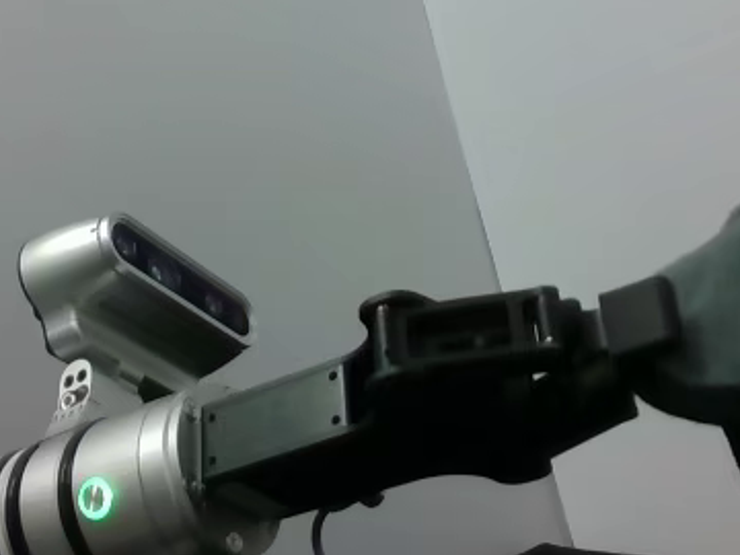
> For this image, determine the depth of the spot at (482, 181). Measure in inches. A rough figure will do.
35 in.
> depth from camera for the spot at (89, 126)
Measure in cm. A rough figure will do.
77 cm.
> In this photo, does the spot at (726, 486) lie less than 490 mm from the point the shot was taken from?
Nope.
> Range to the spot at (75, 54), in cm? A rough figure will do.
77 cm.
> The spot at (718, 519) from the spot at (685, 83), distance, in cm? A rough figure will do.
27 cm.
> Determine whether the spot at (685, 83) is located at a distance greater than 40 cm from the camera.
Yep.
